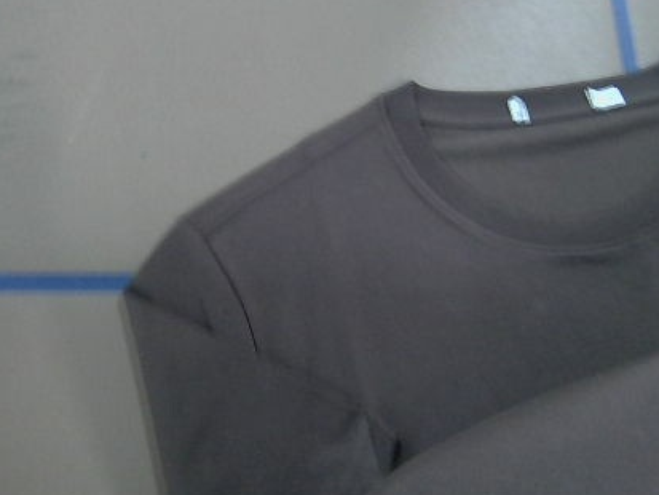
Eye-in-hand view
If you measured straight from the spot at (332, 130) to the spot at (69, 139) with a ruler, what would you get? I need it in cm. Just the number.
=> 15.0
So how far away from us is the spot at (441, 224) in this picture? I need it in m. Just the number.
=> 0.421
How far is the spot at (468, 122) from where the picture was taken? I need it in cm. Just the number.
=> 43.8
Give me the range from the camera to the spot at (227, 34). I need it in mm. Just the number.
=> 438
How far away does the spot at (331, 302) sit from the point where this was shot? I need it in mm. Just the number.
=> 404
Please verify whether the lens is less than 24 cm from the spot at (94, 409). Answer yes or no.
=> no
